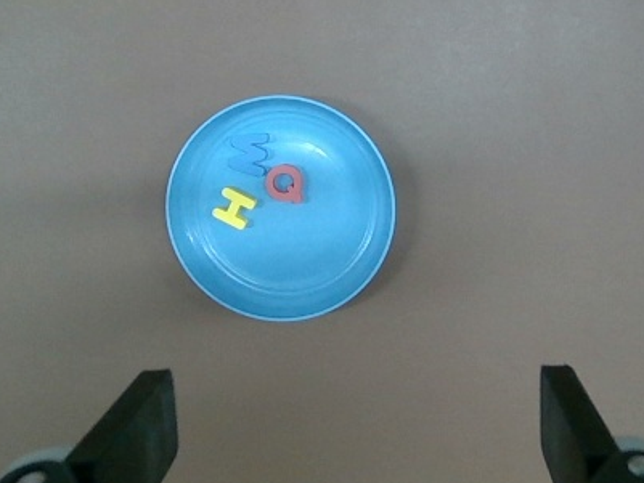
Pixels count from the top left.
Prompt: whats the distance gripper tips -> the blue plate at pixel <318, 252>
I need it in centimeters. Leave out the unit.
Response: 39.6

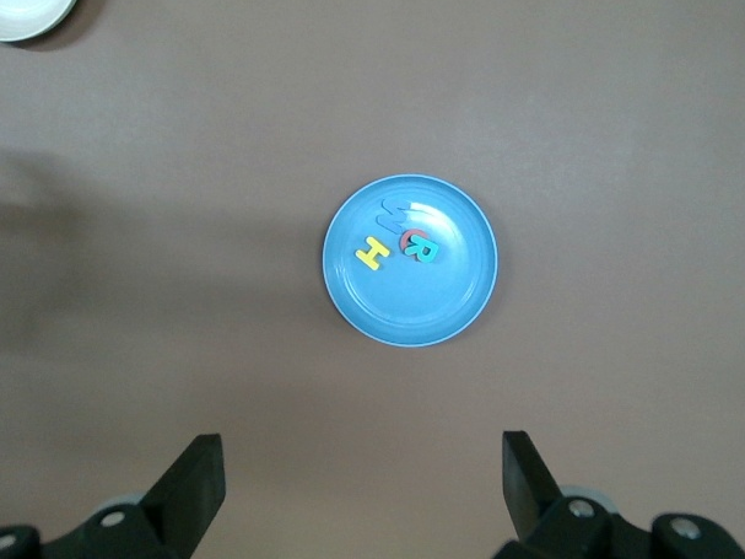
Prompt: whats the distance gripper tips -> the blue plate at pixel <419, 307>
I need it in centimeters. Leave out the unit.
Response: 39.8

